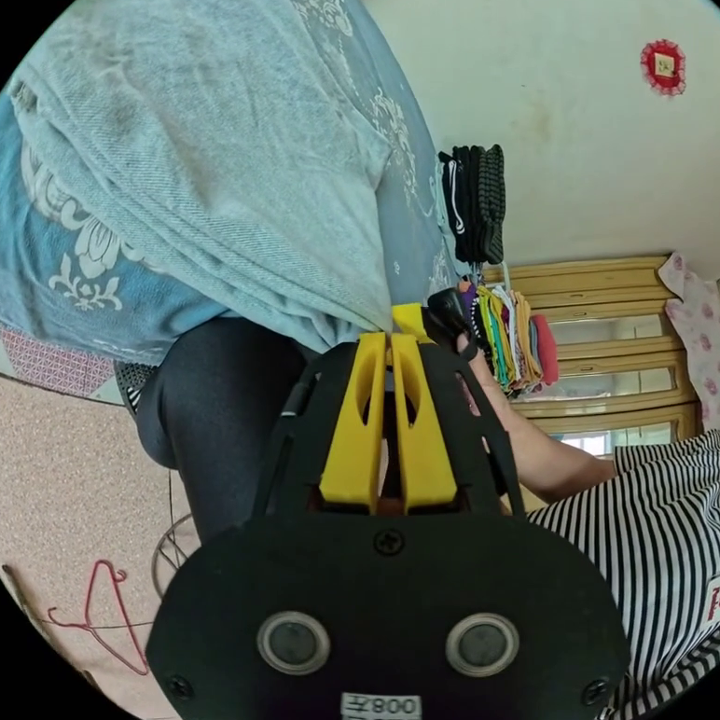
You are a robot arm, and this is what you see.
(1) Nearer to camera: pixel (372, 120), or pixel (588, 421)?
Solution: pixel (372, 120)
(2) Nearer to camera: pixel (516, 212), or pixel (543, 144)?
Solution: pixel (543, 144)
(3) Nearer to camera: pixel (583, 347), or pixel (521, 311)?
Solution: pixel (521, 311)
